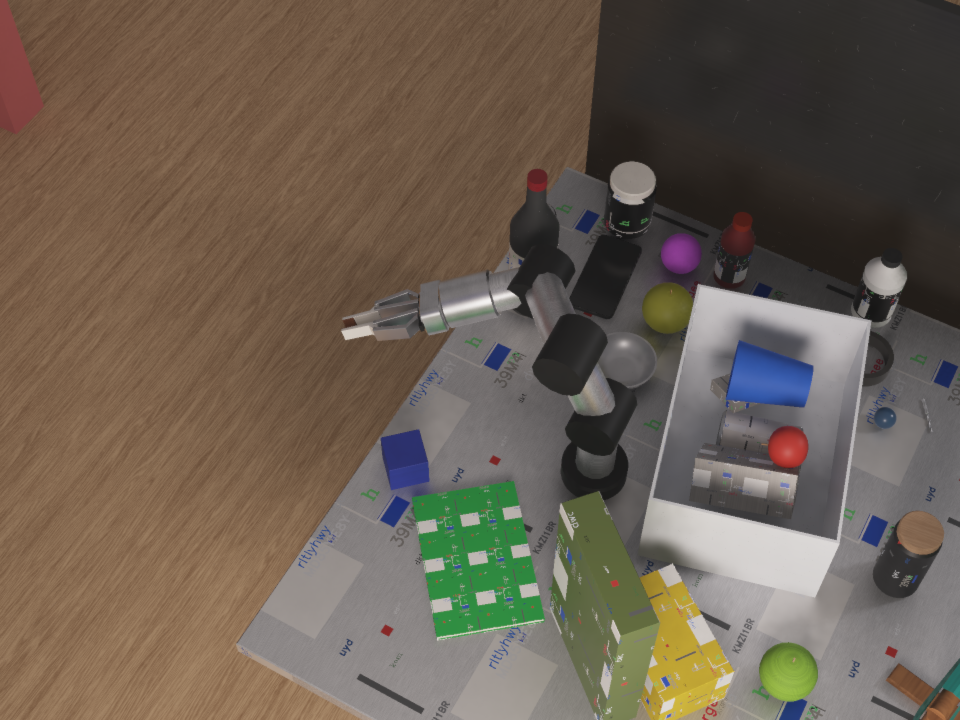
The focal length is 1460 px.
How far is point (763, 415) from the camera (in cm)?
227.1
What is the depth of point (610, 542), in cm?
180.0
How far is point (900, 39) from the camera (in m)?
2.14
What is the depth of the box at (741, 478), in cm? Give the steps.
True size ≈ 14.6 cm
Edges: (693, 470), (796, 489)
Size in pixels = sqrt((796 - 693)^2 + (489 - 470)^2) = 105 px
Depth = focal length * true size / size in pixels = 1460 * 14.6 / 105 = 203.0 cm
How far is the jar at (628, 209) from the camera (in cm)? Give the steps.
True size ≈ 13.0 cm
Edges: (624, 238), (635, 162)
Size in pixels = sqrt((635 - 624)^2 + (238 - 162)^2) = 77 px
Depth = focal length * true size / size in pixels = 1460 * 13.0 / 77 = 246.5 cm
